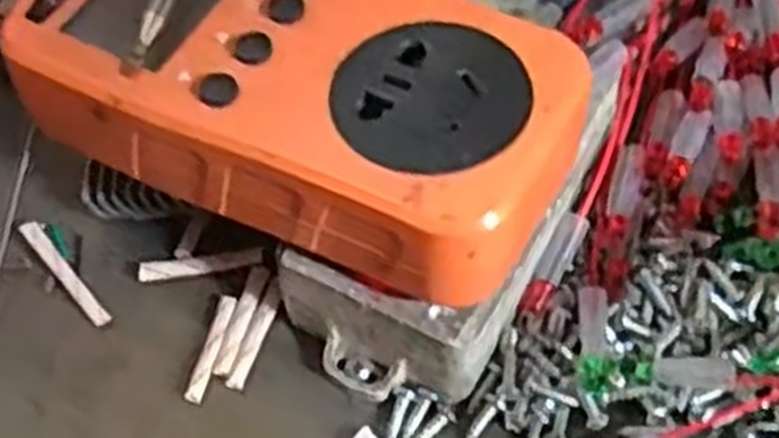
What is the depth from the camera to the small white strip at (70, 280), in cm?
27.7
